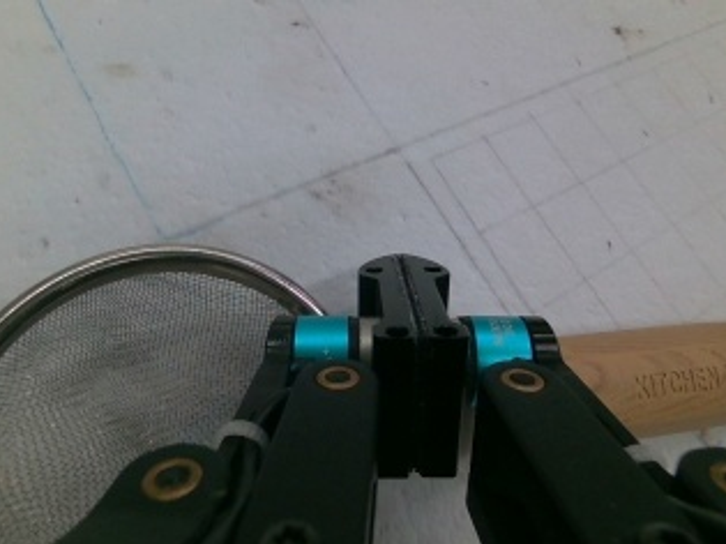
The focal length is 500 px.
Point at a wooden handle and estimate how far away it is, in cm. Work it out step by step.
Position in the image: (687, 376)
Edge pixels: (697, 326), (707, 424)
Span in the image = √((707 − 697)² + (424 − 326)²) = 99 px
Actual span ≈ 2.0 cm
Distance from the camera = focal length × actual span ÷ span in the image = 500 × 2.0 ÷ 99 = 10.1 cm
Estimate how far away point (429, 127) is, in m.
0.14
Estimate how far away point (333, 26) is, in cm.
14.4
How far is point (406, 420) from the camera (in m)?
0.08
